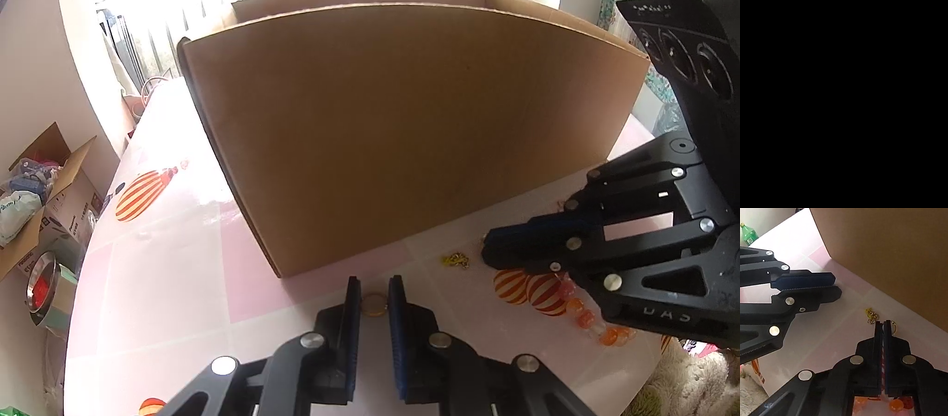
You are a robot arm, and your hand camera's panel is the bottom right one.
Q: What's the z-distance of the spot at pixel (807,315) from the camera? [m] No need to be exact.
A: 0.16 m
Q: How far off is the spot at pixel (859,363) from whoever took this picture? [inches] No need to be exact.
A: 3 in
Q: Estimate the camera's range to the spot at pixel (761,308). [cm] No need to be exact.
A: 9 cm
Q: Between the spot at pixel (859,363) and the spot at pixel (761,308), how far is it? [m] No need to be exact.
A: 0.07 m
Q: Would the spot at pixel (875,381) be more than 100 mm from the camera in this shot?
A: Nope
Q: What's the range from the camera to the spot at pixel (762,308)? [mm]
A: 94 mm
